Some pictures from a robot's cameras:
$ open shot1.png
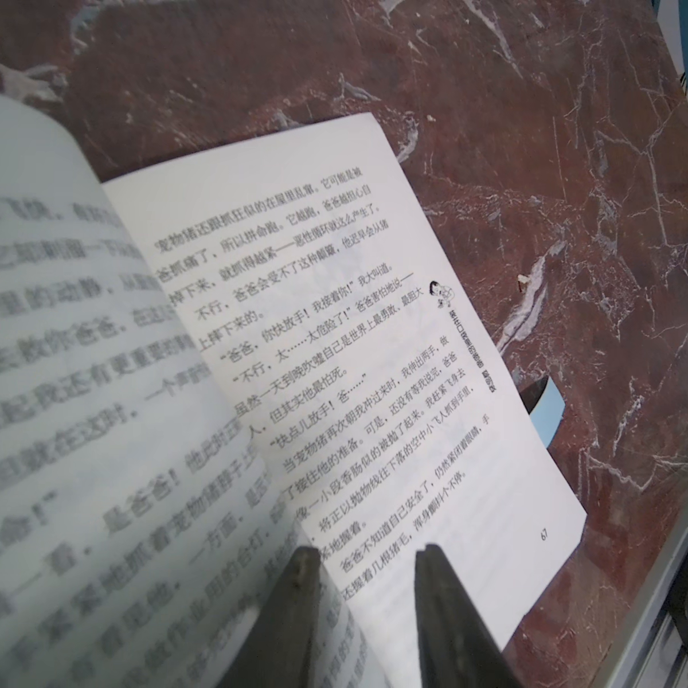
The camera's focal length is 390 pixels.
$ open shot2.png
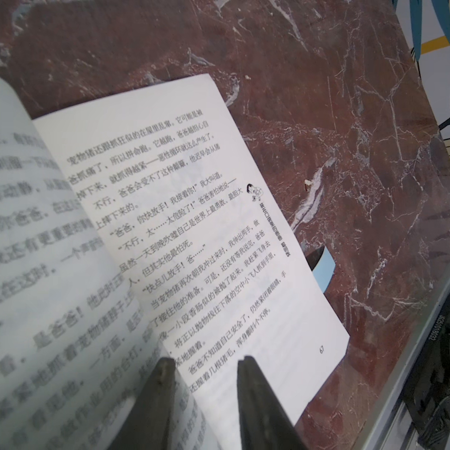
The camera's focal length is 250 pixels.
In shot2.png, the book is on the left.
